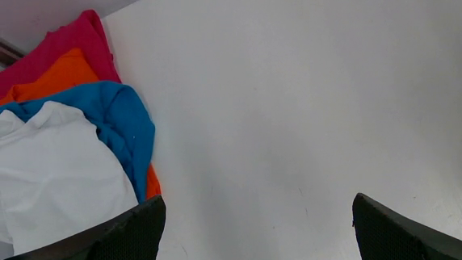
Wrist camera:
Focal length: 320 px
### Suppose the image is mirrored across its horizontal midline. Is the blue t-shirt @ (111, 105) then left or right of centre?
left

### Would the part of the cloth @ (65, 185) survive a crop that discards the left half of the image?
no

